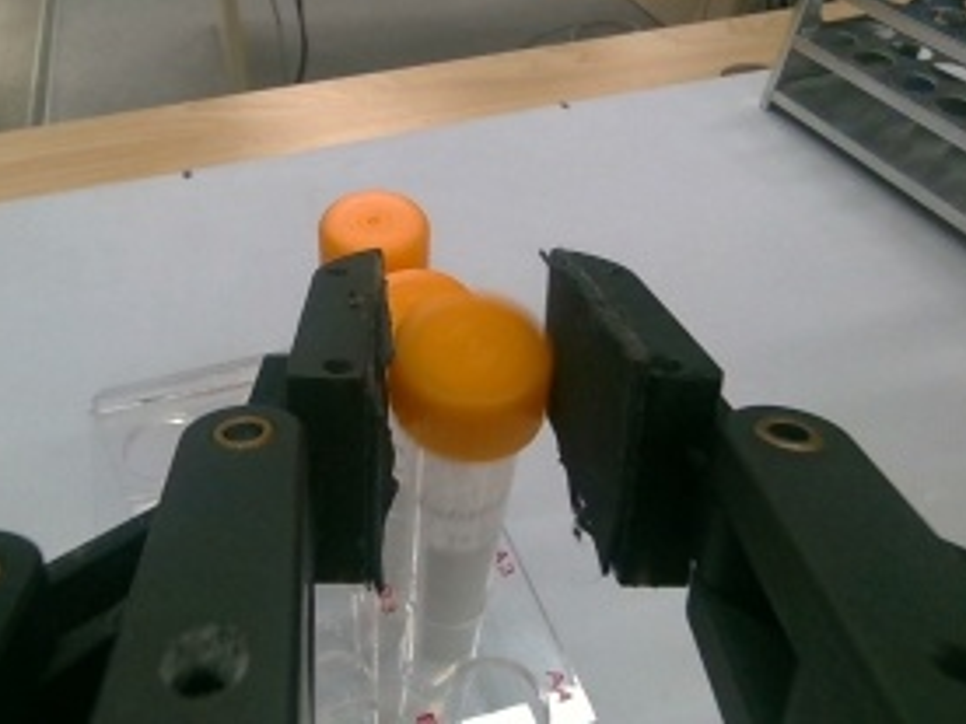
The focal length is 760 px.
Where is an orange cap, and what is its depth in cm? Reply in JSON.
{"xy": [376, 218], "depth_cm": 13.4}
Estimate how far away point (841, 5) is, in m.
0.358
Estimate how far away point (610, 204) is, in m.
0.344
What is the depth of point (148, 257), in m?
0.318
